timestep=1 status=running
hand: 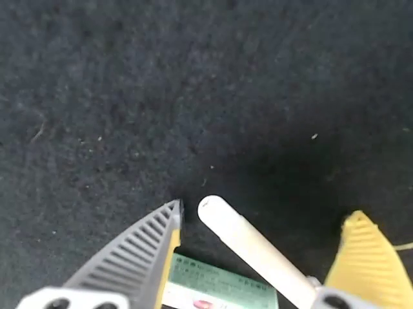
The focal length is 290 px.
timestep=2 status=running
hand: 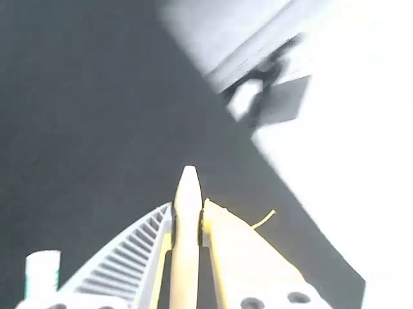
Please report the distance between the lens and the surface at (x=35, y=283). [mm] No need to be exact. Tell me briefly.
The camera is 246 mm from the surface at (x=35, y=283).
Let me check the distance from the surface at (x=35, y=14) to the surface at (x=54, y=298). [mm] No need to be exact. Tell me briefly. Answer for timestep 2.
I'd say 341 mm.
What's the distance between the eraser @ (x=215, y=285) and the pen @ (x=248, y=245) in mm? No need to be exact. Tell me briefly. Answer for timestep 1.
About 31 mm apart.
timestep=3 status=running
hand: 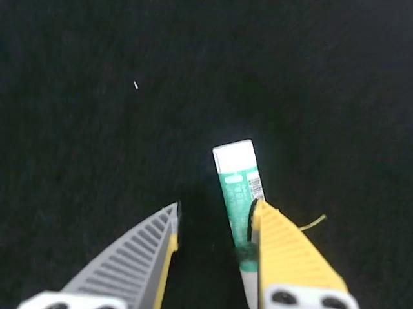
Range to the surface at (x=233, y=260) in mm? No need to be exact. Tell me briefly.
Looks like 180 mm.
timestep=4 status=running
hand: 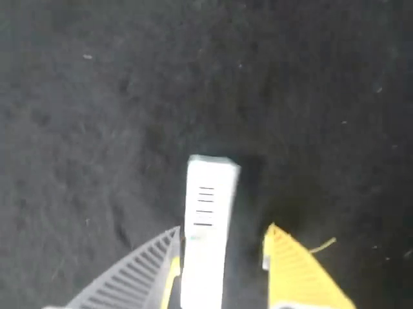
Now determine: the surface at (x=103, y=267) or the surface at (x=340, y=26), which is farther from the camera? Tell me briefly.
The surface at (x=103, y=267) is the farther one.
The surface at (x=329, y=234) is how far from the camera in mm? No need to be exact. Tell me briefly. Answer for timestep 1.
Roughly 143 mm from the viewpoint.
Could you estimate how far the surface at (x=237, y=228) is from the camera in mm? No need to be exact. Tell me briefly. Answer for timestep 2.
The camera is 116 mm from the surface at (x=237, y=228).
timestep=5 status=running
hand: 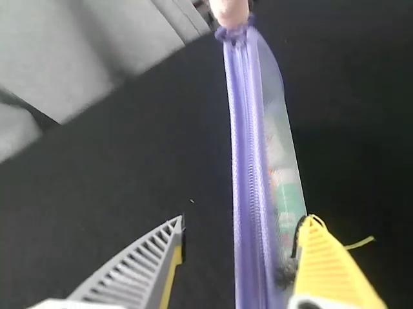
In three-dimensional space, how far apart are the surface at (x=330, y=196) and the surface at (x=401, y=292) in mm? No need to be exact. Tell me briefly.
Around 92 mm, point to point.
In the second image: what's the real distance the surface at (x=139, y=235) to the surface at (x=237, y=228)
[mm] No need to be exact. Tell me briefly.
Approximately 38 mm.
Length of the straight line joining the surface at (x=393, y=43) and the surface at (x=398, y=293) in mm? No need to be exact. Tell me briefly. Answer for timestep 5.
Looks like 275 mm.
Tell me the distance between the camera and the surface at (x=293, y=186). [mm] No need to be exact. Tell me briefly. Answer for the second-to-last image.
About 135 mm from the camera.
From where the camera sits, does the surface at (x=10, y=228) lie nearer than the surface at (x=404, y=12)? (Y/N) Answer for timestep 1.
N.
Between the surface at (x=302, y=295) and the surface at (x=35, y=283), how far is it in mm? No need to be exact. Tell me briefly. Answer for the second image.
Somewhere around 249 mm.
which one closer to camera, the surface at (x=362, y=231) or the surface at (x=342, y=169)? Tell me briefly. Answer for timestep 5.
That would be the surface at (x=362, y=231).
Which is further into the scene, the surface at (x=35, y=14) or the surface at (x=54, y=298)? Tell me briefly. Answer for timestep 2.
The surface at (x=35, y=14) is the more distant one.
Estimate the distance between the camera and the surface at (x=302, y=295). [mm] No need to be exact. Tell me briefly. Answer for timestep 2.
About 79 mm from the camera.
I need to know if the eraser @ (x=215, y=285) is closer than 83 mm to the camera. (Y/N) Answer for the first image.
N.
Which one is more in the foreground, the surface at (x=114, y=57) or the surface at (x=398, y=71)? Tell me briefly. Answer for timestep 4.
It looks like the surface at (x=398, y=71) is nearer.
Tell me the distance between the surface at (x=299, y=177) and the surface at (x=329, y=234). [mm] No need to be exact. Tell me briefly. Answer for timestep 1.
Somewhere around 36 mm.
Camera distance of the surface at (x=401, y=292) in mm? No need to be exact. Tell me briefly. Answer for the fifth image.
It's roughly 217 mm from the lens.
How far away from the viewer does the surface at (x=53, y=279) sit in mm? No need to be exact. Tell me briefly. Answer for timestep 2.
Roughly 256 mm.
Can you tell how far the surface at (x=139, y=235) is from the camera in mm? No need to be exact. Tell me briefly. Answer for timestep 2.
I'd say 108 mm.
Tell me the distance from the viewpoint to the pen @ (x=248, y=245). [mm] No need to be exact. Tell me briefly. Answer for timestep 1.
Estimated at 126 mm.
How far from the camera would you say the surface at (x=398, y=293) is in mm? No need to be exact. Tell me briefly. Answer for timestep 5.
Depth: 218 mm.
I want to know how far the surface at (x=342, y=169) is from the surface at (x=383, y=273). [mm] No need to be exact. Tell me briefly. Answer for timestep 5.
Close to 98 mm.
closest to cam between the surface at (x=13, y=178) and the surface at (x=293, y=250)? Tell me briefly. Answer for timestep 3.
the surface at (x=293, y=250)
